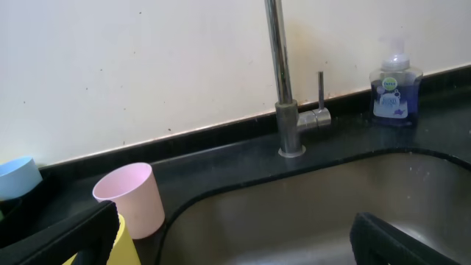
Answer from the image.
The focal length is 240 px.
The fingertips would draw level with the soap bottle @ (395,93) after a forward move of 31.2 centimeters.
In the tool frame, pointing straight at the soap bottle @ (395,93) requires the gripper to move down.
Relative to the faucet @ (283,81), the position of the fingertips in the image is lower.
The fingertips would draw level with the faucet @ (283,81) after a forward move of 28.0 centimeters.
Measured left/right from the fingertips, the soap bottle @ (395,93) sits 26.0 centimeters right.
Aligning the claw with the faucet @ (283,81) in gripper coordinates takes 6.8 centimeters right and 2.6 centimeters down.
